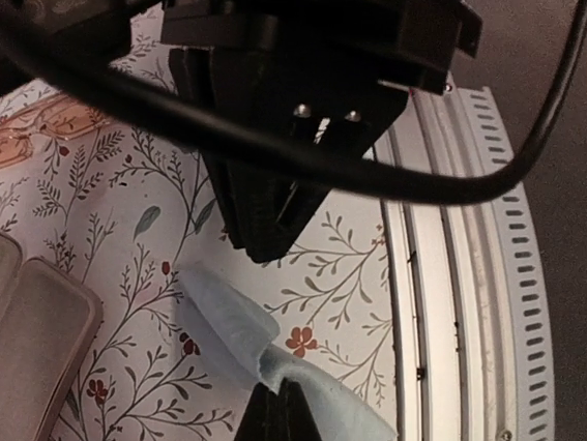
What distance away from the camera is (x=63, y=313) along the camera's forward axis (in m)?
0.188

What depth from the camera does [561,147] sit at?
0.875 feet

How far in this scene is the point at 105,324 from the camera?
0.631 ft

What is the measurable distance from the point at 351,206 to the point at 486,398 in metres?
0.161

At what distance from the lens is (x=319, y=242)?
0.221 metres

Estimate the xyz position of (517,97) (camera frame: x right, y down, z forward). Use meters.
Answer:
(0.217, -0.117, 0.281)

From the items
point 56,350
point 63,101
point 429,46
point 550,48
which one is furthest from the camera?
point 550,48

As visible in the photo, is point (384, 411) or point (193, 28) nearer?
point (193, 28)

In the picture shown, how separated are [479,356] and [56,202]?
1.030ft

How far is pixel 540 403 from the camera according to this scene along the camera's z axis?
0.621ft

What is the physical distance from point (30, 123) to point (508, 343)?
0.375 metres

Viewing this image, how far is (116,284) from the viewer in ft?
0.661

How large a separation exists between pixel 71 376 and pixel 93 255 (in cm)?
8.1

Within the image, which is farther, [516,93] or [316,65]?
[516,93]

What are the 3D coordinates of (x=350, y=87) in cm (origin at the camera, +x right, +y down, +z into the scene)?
(1.6, -3.7, 9.3)

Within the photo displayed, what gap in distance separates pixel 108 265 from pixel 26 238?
7.5cm

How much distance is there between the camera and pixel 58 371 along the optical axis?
175mm

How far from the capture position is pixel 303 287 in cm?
21.1

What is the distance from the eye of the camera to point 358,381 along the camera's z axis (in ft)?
0.638

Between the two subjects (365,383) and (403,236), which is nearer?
(365,383)

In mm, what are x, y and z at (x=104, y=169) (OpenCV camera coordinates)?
(-136, -37, 228)

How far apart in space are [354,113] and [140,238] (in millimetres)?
167

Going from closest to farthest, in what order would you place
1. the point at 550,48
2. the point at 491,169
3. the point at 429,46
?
the point at 429,46
the point at 491,169
the point at 550,48
